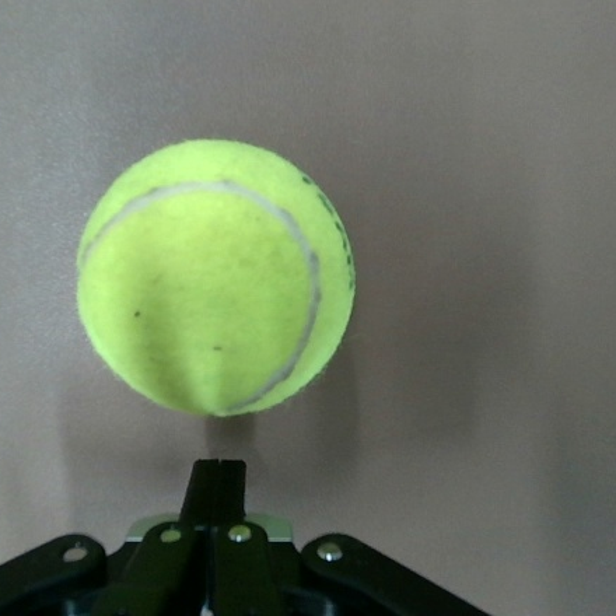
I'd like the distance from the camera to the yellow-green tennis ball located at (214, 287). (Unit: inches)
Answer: 4.3 in, roughly.
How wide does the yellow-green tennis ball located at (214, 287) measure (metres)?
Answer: About 0.061 m, judging by the image.
